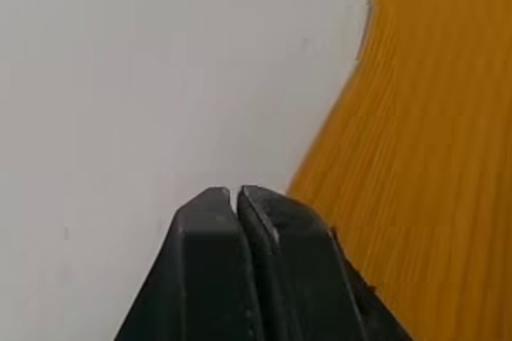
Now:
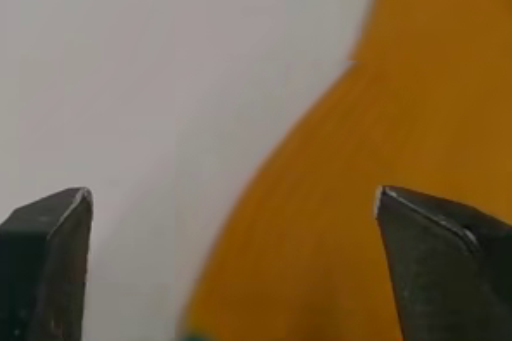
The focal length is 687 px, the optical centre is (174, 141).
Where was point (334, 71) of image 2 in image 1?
[340, 54]
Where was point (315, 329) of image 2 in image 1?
out of view
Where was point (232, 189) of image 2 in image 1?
hidden
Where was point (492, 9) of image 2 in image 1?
out of view
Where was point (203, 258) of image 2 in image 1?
hidden
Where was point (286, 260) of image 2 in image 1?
hidden
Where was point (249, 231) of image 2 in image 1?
hidden
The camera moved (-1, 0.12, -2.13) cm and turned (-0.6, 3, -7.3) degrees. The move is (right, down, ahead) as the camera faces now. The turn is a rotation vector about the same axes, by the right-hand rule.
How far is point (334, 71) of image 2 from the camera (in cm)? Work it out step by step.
Same point in image 1: (340, 54)
Lens distortion: small
With the camera's turn undone = (340, 54) rotated by (0.6, -3, 7.3) degrees = (313, 67)
Disparity in x = 313 - 334 = -21 px
Pixels from centre = 313 - 174 = 139 px
Depth = (focal length * move right - pixels from centre * move ahead) / disparity = (687 * (-1) - 139 * (-2.13)) / (-21) = (-687 - (-296.07)) / (-21) = -390.93 / (-21) = 18.6 cm
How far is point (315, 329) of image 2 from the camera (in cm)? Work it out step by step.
Same point in image 1: out of view, so can't triangulate
Depth by eye ≈ 13.1 cm
